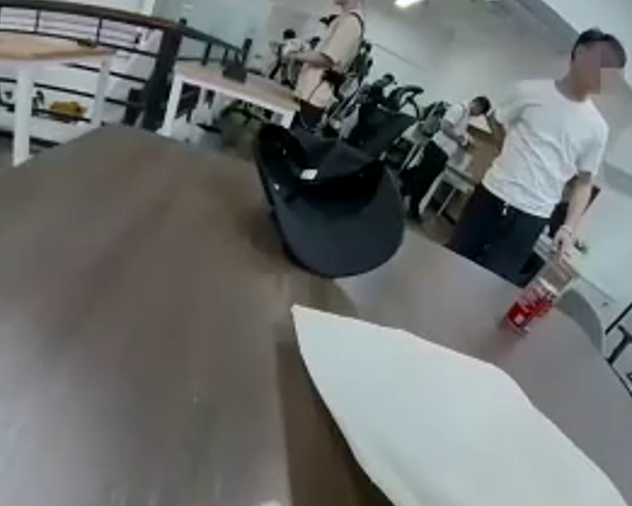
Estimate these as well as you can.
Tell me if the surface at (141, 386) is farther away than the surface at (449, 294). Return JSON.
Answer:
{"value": false}
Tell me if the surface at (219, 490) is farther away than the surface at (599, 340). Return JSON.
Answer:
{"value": false}
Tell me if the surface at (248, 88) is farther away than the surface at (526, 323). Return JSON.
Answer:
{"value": true}
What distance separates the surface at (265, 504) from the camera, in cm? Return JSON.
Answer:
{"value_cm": 15.6}
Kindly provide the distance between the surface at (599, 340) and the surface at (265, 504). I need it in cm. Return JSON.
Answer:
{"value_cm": 142.9}
